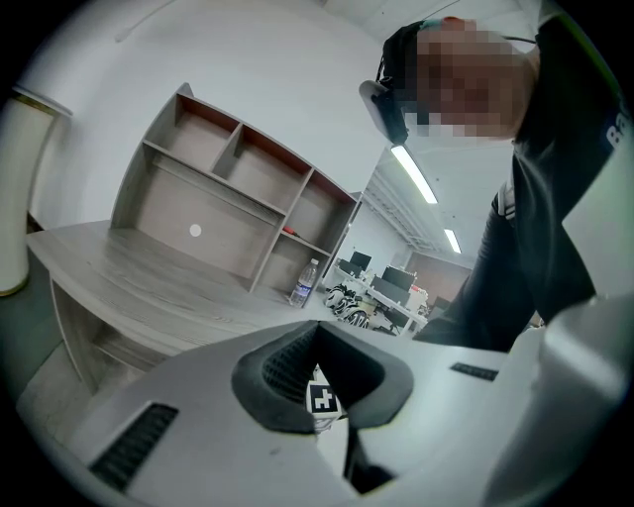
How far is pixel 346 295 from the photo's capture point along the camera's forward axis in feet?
10.608

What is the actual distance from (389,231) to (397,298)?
277.8cm

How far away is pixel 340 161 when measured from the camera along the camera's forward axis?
0.674m

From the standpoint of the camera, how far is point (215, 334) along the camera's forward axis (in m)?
0.273

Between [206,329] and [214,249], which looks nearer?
[206,329]

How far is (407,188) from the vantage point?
8.366 feet

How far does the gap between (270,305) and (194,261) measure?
1.163 ft

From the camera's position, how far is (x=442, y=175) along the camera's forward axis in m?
1.781

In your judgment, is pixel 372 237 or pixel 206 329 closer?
pixel 206 329

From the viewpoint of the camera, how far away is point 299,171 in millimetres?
596

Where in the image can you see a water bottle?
[305,281]

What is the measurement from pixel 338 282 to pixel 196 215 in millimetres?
3760

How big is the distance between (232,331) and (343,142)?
2.934 ft

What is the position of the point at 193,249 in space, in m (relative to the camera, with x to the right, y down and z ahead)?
(-0.509, -0.015, 0.514)

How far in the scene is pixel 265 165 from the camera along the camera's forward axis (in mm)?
552

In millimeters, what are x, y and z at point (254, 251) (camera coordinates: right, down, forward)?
(-276, -8, 625)

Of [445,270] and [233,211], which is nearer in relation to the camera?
[233,211]

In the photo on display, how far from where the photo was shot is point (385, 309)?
2.672 metres
